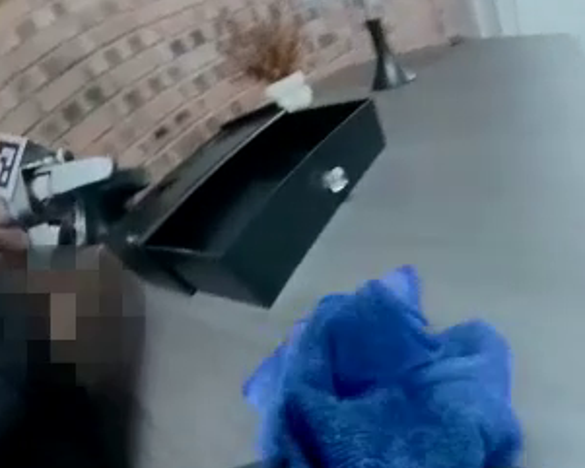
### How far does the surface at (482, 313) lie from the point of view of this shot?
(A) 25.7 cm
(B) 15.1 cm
(B)

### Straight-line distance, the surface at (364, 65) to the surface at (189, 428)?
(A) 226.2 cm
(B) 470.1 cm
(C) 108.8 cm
(C)

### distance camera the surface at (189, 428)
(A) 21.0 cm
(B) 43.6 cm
(A)

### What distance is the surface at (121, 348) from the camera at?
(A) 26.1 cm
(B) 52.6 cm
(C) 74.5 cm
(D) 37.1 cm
(D)

